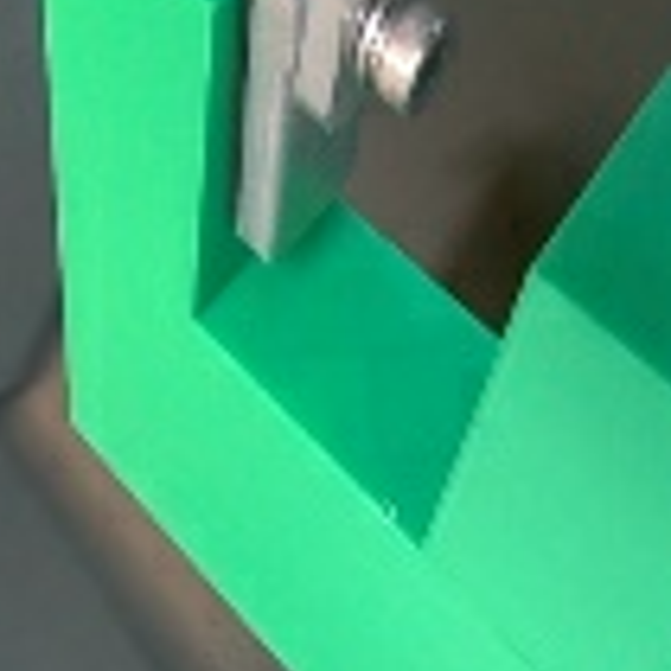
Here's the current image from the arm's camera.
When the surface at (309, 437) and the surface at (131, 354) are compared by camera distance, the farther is the surface at (131, 354).
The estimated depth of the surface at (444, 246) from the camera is 42 cm.
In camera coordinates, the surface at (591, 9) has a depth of 40 cm.
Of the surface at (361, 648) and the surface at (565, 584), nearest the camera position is the surface at (565, 584).
